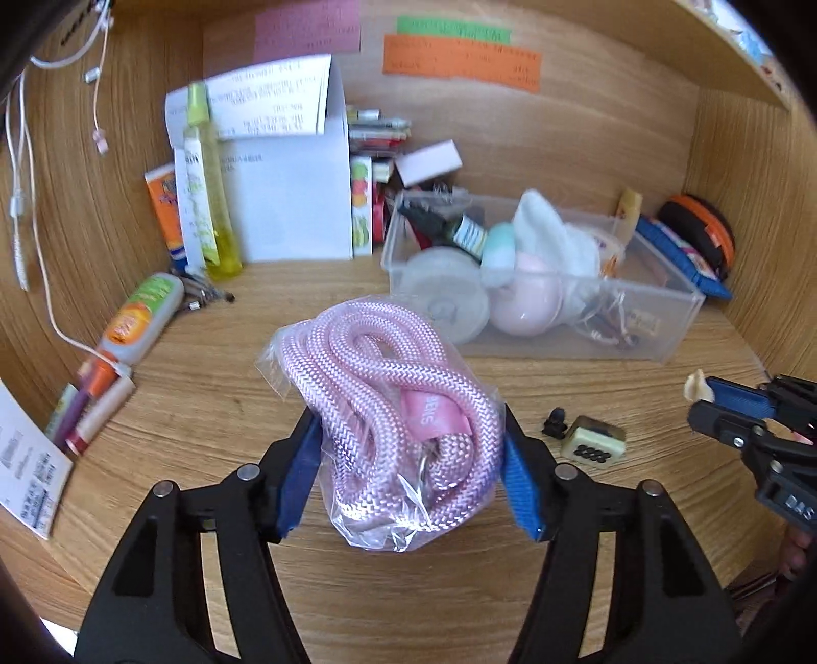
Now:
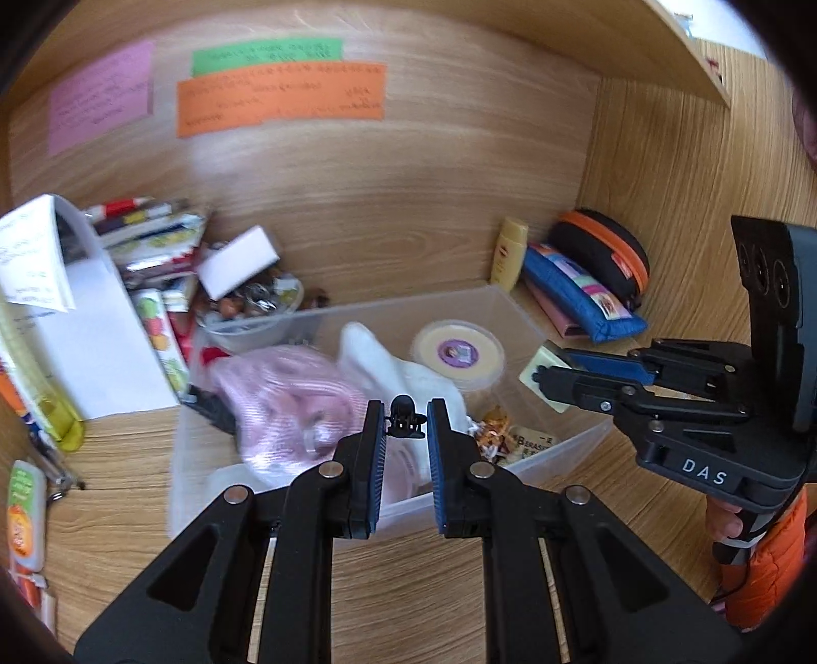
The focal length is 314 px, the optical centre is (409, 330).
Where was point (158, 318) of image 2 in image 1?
[364, 180]
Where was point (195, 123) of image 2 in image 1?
[398, 66]
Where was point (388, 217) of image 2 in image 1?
[537, 167]
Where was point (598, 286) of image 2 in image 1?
[694, 250]
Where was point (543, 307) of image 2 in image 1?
[650, 265]
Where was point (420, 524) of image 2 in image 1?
[559, 348]
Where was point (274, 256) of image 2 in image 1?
[460, 164]
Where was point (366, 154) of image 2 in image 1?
[525, 115]
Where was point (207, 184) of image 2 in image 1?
[402, 110]
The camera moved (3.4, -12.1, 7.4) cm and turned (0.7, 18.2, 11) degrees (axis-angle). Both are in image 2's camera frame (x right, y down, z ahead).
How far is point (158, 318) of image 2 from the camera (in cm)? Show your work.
In image 1: (364, 180)
Lens distortion: too large to triangulate
Depth ≈ 18.9 cm
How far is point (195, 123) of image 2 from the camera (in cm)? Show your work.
In image 1: (398, 66)
Lens distortion: too large to triangulate
Depth ≈ 19.7 cm
